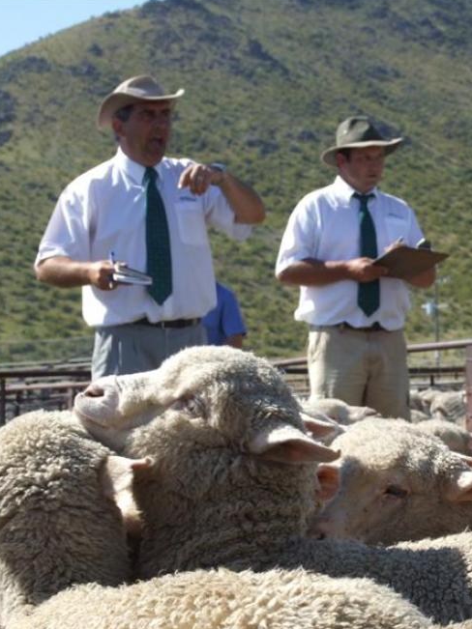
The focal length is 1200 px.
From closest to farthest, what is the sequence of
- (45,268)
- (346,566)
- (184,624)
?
(184,624) → (346,566) → (45,268)

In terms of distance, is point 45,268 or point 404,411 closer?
point 45,268

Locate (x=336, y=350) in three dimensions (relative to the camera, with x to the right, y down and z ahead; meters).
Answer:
(0.54, 0.19, 6.43)

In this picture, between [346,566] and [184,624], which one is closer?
[184,624]

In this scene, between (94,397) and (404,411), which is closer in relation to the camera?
(94,397)

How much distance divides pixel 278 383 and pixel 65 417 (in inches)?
25.4

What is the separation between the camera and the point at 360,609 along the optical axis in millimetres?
2550

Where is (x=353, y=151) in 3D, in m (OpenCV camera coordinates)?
(0.67, -0.92, 6.80)

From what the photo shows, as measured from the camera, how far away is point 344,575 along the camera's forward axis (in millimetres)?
3130

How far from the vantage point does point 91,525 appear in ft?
10.9

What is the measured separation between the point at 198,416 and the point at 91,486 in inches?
14.5

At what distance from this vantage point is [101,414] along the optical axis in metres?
3.57

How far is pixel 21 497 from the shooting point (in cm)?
330

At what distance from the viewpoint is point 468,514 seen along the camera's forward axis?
14.6ft

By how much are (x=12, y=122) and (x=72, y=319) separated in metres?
25.4

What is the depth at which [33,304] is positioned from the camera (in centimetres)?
5089

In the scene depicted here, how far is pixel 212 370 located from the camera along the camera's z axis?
11.6ft

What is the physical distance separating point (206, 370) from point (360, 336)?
118 inches

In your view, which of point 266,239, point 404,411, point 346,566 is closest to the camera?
point 346,566

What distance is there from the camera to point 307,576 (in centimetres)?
273

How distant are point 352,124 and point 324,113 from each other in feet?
237

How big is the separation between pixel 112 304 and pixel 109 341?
16cm

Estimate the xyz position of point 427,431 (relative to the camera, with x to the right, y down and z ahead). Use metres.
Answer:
(0.82, 0.50, 5.17)
